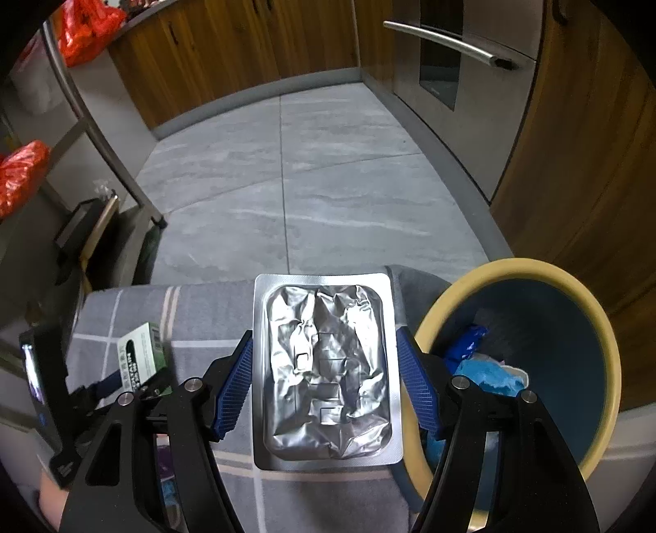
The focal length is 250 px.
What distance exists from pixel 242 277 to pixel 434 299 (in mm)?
425

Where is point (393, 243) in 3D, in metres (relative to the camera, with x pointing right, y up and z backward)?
(0.144, 0.060, -0.546)

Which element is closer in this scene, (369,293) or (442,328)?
(369,293)

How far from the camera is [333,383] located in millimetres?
97

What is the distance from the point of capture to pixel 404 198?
2.004 feet

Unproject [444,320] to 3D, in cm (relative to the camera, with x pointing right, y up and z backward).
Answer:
(9.7, -4.2, -19.2)

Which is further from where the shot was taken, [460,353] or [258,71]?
[258,71]

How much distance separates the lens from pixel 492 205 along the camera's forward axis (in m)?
0.420

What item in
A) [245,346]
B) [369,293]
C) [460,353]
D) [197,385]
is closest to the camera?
[197,385]

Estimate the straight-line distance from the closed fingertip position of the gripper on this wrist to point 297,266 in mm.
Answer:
426

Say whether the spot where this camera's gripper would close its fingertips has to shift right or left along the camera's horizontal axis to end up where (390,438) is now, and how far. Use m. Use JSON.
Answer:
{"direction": "right", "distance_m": 0.026}

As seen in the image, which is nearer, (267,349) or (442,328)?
(267,349)

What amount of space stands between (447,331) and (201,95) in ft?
4.779

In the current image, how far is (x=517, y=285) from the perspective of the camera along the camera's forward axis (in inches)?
8.27

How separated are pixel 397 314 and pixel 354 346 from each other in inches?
5.08

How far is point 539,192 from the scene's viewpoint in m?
0.276

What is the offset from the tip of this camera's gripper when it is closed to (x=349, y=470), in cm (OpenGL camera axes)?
(1.6, -13.1, -3.4)

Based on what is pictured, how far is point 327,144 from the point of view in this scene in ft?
2.539

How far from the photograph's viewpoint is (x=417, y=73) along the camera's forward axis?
0.517 m

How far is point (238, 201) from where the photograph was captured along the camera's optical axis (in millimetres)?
687

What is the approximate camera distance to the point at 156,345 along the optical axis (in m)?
0.207

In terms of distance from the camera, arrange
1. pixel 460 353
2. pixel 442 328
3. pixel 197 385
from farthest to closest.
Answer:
pixel 460 353, pixel 442 328, pixel 197 385

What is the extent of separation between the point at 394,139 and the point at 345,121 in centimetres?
22.8

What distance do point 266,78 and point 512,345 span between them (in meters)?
1.414

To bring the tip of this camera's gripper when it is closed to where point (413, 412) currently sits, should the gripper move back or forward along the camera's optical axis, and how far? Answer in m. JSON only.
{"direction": "forward", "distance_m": 0.026}

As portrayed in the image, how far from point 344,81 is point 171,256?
1189 millimetres

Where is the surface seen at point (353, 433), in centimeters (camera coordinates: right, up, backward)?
(1.0, -6.8, -8.9)
